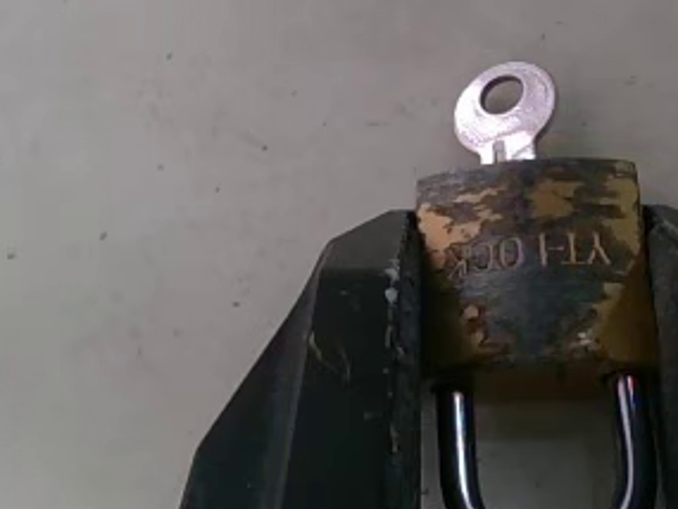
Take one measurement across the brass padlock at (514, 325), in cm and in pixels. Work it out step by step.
True size ≈ 2.1 cm
Edge pixels: (427, 329), (653, 319)
Apparent size = √((653 - 427)² + (329 - 319)²) = 226 px
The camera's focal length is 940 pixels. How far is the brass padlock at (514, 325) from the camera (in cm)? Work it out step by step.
Depth = focal length · true size / apparent size = 940 · 2.1 / 226 = 8.7 cm
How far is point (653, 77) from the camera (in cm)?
11.2
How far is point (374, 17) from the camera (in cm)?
12.1
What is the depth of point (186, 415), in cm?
9.7
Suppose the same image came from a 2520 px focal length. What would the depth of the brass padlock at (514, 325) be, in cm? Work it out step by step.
Depth = focal length · true size / apparent size = 2520 · 2.1 / 226 = 23.4 cm
